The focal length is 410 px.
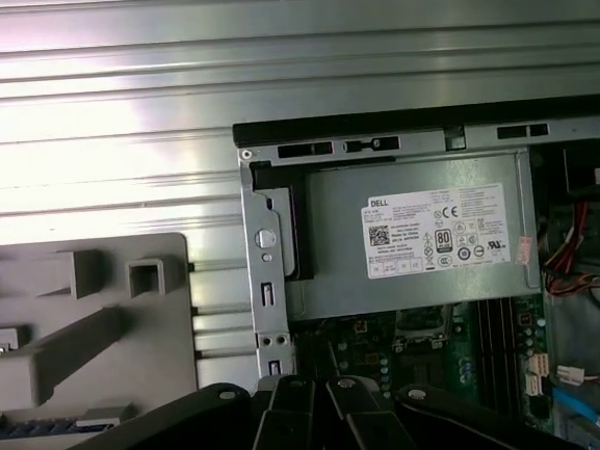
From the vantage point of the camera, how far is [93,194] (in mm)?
364

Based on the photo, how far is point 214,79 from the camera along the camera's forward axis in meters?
0.368

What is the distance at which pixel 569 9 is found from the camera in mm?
382

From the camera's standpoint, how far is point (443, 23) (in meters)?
0.376

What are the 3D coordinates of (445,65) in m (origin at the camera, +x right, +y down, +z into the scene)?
(0.133, -0.146, 0.377)

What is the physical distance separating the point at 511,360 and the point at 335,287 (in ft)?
0.786

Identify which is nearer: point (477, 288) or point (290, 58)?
point (477, 288)

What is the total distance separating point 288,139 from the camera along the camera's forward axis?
20.4 centimetres

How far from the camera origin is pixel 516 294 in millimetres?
222

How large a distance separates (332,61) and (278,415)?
0.338m

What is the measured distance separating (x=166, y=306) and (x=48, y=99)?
213 millimetres

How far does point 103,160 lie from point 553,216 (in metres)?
0.409

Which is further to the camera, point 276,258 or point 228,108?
point 228,108

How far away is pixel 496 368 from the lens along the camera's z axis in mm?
363

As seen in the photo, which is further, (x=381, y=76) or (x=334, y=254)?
(x=381, y=76)

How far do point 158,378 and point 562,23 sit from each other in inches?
19.34

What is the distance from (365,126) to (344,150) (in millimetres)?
16

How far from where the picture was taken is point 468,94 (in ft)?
1.242

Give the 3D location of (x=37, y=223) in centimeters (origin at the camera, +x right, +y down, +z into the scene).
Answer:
(-23.4, -0.1, 36.2)

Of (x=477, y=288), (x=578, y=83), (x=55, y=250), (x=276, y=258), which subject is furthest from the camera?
(x=578, y=83)

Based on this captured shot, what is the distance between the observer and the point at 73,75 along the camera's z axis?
1.187ft

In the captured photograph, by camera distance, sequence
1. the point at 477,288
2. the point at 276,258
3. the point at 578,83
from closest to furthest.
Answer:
the point at 276,258 → the point at 477,288 → the point at 578,83

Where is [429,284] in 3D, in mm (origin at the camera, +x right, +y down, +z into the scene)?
(69, 31, 219)
